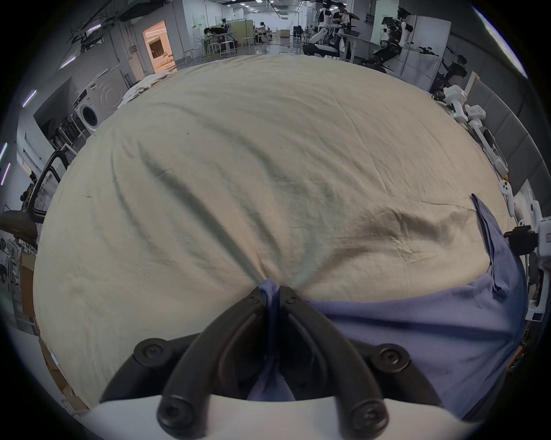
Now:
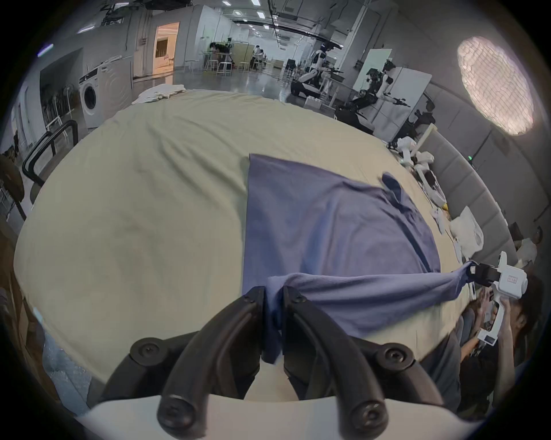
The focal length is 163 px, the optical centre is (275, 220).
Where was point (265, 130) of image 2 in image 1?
[265, 80]
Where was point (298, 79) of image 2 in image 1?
[309, 41]
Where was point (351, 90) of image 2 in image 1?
[370, 43]
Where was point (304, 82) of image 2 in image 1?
[316, 43]
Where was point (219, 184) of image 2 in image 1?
[160, 196]
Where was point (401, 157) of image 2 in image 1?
[452, 111]
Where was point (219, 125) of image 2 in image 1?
[194, 93]
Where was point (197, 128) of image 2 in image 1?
[163, 108]
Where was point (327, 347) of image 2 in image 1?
on the gripper
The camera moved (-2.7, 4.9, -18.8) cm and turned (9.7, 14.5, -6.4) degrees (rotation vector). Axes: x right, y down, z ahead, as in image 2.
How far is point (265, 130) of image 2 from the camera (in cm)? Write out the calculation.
Same point in image 1: (265, 80)
Lens distortion: too large to triangulate
Depth ≈ 46.4 cm
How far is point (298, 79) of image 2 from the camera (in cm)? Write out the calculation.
Same point in image 1: (309, 41)
Lens distortion: too large to triangulate
Depth ≈ 277.9 cm
